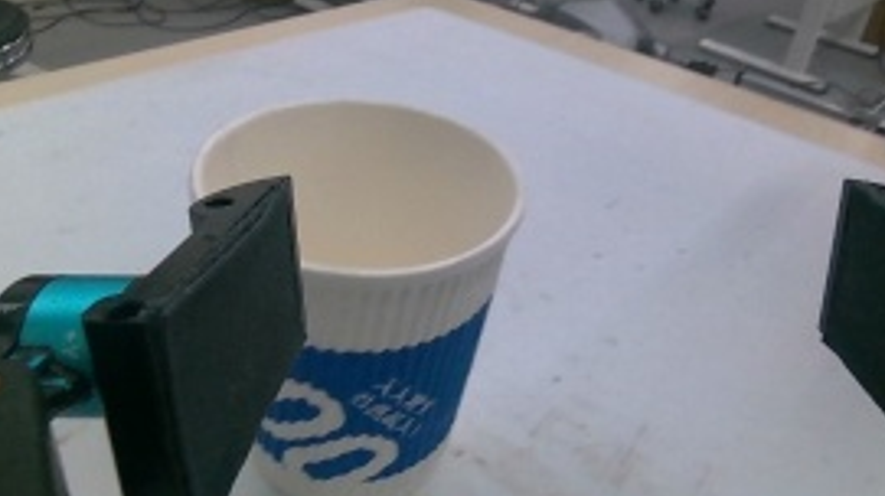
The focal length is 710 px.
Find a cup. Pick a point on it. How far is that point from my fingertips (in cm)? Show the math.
Where the fingertips would meet: at (560, 258), depth ≈ 11.4 cm
Cup: at (406, 187), depth ≈ 20.0 cm
Ahead = object depth − fingertip depth = 20.0 − 11.4 = 8.6 cm
Right of the fingertips ≈ -3.6 cm
Down from the fingertips ≈ -1.4 cm
Distance = √(ahead² + right² + down²) = √(8.6² + (-3.6)² + (-1.4)²) = 9.4 cm
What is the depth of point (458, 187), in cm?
19.1
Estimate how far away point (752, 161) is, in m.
0.43
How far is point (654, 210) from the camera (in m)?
0.36
